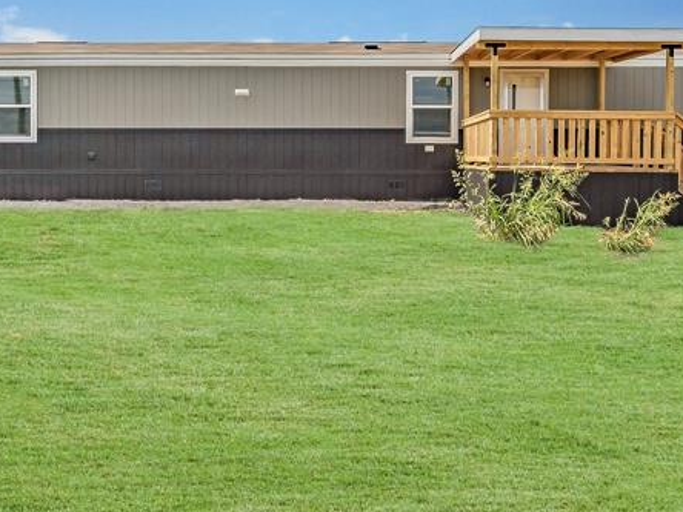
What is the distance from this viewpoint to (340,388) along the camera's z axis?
7023 millimetres

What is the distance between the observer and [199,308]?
9711 mm

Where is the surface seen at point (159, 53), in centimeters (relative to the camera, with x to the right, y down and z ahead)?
(-323, -361, 2004)

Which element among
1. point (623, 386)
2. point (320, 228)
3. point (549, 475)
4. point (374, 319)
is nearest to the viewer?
point (549, 475)

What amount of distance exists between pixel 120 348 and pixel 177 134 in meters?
12.3

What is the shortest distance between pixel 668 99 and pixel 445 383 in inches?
412

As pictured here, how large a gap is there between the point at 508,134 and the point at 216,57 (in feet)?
19.6

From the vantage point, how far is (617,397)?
22.4 ft

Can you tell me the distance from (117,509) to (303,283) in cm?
572

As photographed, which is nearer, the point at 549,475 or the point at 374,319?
the point at 549,475

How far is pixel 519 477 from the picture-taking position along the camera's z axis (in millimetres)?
5480

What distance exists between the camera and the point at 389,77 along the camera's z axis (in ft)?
65.4

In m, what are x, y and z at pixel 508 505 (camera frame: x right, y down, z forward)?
(0.74, 1.10, 5.14)

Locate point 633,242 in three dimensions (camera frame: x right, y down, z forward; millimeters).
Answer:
(3301, -159, 12780)

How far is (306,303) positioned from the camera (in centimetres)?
980

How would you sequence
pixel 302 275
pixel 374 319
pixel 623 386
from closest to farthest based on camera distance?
1. pixel 623 386
2. pixel 374 319
3. pixel 302 275

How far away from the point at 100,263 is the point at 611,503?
316 inches

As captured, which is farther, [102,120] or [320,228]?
[102,120]

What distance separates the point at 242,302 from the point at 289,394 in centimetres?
312

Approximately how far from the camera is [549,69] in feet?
65.8

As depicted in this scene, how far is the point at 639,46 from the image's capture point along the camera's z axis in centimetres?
1689

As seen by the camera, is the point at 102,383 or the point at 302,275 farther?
the point at 302,275

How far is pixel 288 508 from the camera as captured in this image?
16.9 feet
